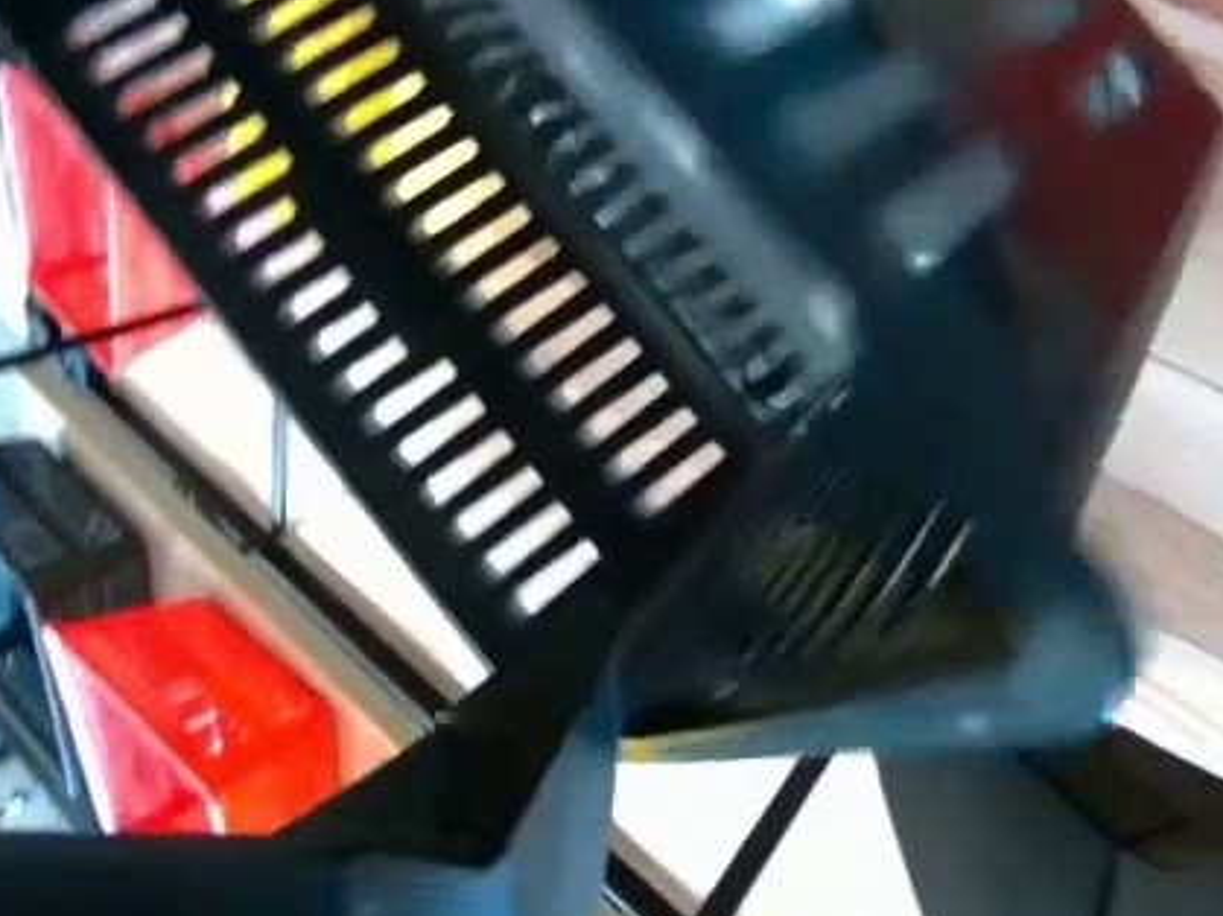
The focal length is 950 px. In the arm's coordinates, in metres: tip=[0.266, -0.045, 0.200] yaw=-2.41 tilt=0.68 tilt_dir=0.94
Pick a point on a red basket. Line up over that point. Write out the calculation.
Red basket: pixel (205, 727)
Where the gripper would land: (1201, 267)
Error right in the image ≈ -0.260 m
Error up in the image ≈ -0.173 m
Image right, in the arm's axes = (cos(yaw), sin(yaw)) = (cos(-2.41), sin(-2.41)) = (-0.744, -0.668)
Image up, in the arm's axes = (-sin(yaw), cos(yaw)) = (0.668, -0.744)
Move = error right × image right + error up × image up = -0.260 × (-0.744, -0.668) + (-0.173) × (0.668, -0.744) = (0.078, 0.302) m
New position = tip + move = (0.266, -0.045) + (0.078, 0.302) = (0.344, 0.257) m
Distance to move = √(0.078² + 0.302²) = 0.312 m
Lined up before moving (within 0.02 m)? 0.312 ≥ 0.02, so no
